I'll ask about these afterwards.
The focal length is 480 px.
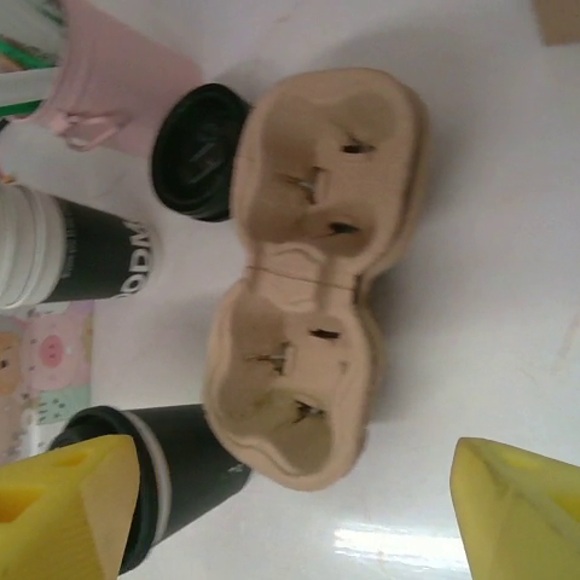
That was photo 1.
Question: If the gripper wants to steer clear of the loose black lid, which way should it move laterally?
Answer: right

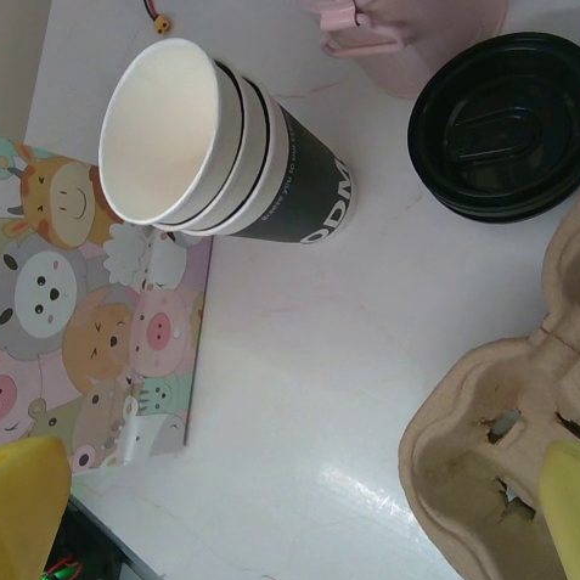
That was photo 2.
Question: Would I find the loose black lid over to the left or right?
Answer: right

